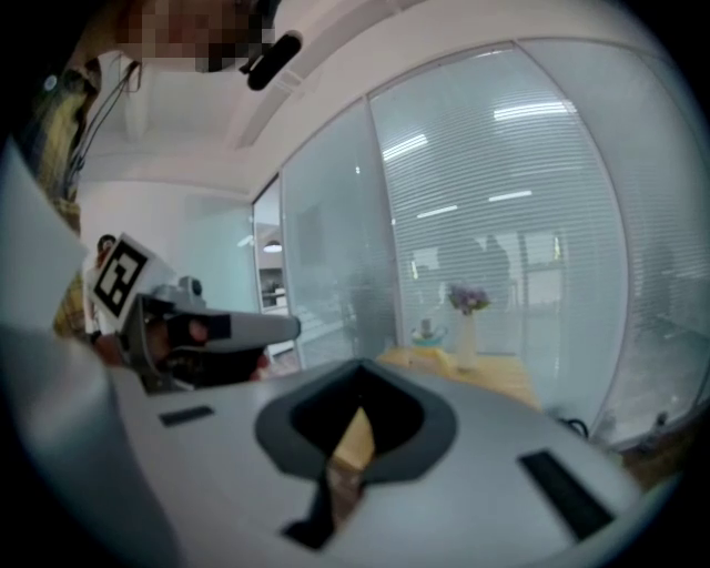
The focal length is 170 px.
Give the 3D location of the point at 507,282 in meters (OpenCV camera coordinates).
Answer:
(0.578, 0.005, 0.517)

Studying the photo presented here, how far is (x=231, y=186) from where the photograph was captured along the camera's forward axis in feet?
6.39

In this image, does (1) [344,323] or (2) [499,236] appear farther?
(1) [344,323]

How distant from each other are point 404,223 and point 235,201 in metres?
2.46

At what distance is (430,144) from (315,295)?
1179 millimetres

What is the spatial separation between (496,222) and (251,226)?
2671mm

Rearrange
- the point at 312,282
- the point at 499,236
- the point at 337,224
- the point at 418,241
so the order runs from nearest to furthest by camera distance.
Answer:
1. the point at 499,236
2. the point at 418,241
3. the point at 337,224
4. the point at 312,282

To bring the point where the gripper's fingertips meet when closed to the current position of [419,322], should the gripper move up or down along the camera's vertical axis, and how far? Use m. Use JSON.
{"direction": "down", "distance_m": 0.145}

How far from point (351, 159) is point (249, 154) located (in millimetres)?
2567

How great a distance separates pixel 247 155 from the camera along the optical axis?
215.1cm

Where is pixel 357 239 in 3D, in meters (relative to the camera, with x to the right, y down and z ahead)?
(0.005, -0.245, 0.958)

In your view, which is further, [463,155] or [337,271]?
[337,271]

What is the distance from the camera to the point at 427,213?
0.70 meters

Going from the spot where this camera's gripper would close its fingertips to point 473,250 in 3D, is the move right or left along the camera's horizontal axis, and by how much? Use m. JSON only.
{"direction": "right", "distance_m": 0.477}

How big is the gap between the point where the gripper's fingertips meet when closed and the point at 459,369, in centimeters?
62.0

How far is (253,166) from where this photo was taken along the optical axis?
206.4 cm

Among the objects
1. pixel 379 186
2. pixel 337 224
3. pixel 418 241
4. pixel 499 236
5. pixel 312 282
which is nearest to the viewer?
pixel 499 236

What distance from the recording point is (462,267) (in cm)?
62.9

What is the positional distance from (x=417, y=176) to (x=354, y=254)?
537 mm

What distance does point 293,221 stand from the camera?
137.5 centimetres

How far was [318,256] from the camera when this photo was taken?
118.2cm

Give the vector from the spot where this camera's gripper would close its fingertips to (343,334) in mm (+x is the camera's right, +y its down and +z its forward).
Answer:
(-83, 302, 975)

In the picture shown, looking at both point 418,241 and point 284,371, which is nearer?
point 418,241

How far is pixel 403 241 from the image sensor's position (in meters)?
0.79

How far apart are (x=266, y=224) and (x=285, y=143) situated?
1.39m

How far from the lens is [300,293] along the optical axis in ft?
4.47

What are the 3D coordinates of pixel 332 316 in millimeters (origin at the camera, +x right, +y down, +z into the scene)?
(-170, 247, 1137)
